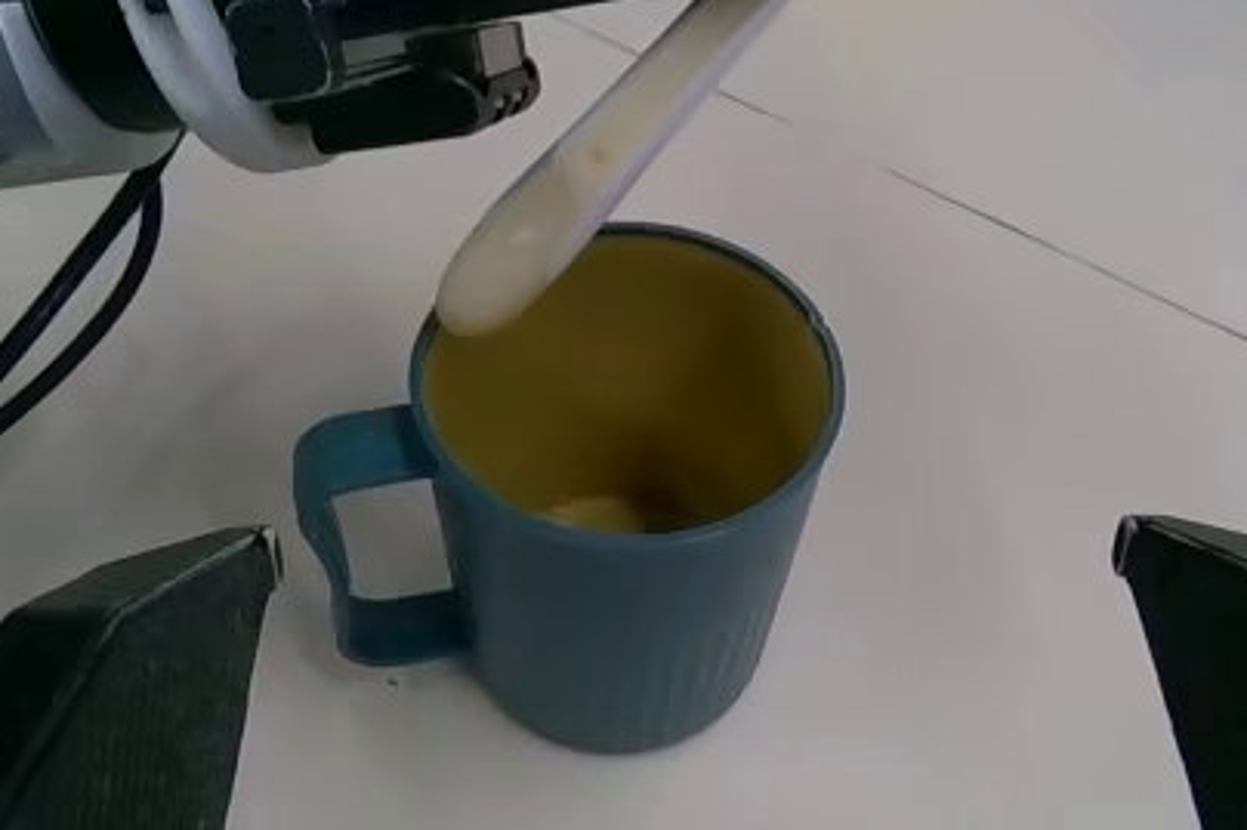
Q: What distance is the toothbrush @ (584, 174) from the camera at (inches)?
A: 7.3 inches.
Q: Determine whether the dark teal mug @ (625, 445) is wider than 1 inch.
A: Yes.
Q: Please compute the straight-line distance between the toothbrush @ (584, 174) and the dark teal mug @ (625, 445). (in inches)
A: 4.0 inches.
